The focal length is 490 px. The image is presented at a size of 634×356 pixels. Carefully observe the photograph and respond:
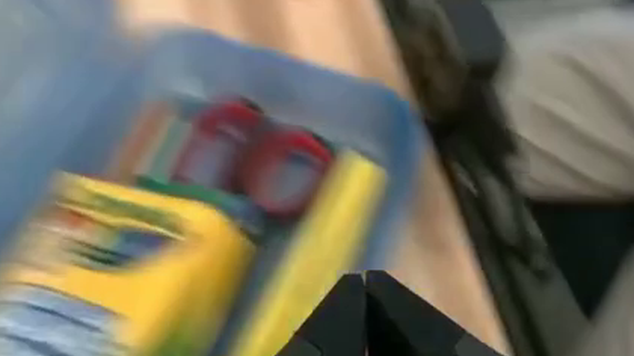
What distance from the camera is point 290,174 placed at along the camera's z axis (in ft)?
0.712

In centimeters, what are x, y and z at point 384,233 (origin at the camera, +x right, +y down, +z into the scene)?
(3.1, 2.6, 22.7)

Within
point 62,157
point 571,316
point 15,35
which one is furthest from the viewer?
point 15,35

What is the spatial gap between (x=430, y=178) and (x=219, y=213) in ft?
0.376

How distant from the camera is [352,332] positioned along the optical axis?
0.073m

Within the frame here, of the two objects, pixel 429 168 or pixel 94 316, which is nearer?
pixel 94 316

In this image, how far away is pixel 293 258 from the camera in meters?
0.186

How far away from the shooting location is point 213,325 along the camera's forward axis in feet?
0.564

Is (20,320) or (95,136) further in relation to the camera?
(95,136)

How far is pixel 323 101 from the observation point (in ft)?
0.861

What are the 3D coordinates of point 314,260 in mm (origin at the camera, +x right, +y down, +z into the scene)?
(-1, 32, 186)

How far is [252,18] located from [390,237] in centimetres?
15.3

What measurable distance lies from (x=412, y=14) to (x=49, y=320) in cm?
24.5

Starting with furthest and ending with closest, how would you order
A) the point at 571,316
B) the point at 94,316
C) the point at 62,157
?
the point at 62,157
the point at 571,316
the point at 94,316

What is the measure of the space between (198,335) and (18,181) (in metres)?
0.129

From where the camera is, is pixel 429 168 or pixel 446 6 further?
pixel 429 168

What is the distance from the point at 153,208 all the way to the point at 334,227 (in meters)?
0.071

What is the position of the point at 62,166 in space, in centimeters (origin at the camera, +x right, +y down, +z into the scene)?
(-12.0, -0.5, 23.1)

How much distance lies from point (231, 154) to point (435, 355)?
0.556ft

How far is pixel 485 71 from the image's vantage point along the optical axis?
209 millimetres

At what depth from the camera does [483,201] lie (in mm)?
236

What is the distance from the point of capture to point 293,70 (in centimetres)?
27.3

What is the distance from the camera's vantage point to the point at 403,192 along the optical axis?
23.8 cm
